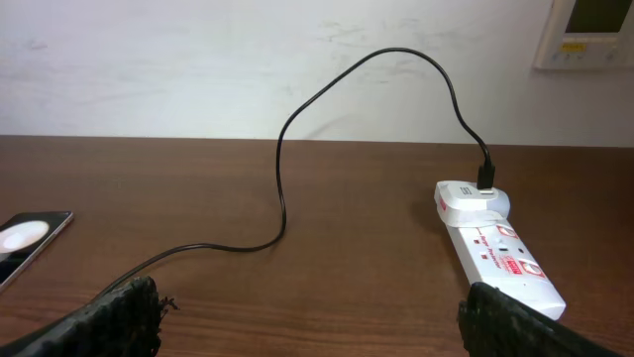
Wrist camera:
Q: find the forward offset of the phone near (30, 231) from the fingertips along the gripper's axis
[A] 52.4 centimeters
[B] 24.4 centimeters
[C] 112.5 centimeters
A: B
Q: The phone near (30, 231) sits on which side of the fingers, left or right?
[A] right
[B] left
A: B
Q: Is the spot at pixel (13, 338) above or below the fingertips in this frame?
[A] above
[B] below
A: B
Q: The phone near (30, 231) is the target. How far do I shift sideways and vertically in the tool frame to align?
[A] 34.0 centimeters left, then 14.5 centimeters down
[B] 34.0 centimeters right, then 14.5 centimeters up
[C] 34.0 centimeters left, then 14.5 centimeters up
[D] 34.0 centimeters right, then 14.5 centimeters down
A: A
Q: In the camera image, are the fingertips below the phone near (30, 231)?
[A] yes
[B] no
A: A
